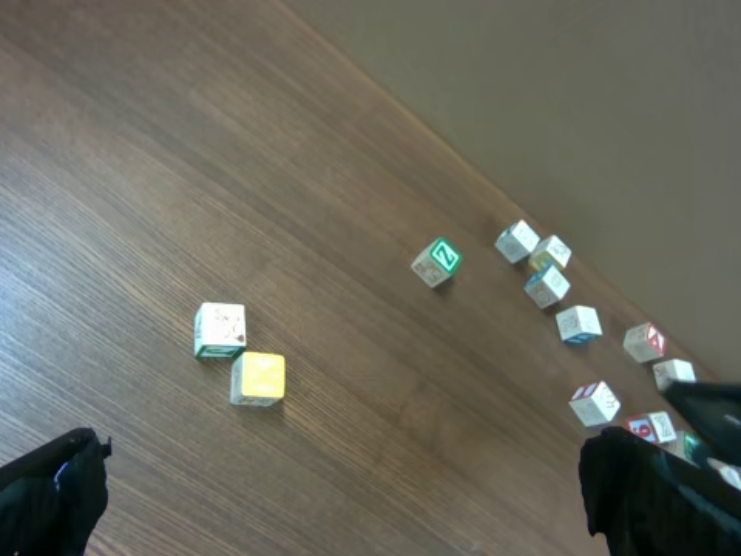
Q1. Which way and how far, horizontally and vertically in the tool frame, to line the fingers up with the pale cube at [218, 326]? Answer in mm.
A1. left by 90 mm, then down by 106 mm

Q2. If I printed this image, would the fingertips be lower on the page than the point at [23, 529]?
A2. no

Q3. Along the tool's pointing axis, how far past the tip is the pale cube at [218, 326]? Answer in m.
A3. 0.219 m

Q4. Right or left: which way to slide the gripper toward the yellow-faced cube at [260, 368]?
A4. left

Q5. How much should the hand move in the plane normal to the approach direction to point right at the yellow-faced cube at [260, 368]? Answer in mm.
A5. left by 62 mm, then down by 132 mm

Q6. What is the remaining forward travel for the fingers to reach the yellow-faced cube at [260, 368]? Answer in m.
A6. 0.208 m

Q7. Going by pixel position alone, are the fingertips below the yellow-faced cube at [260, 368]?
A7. yes

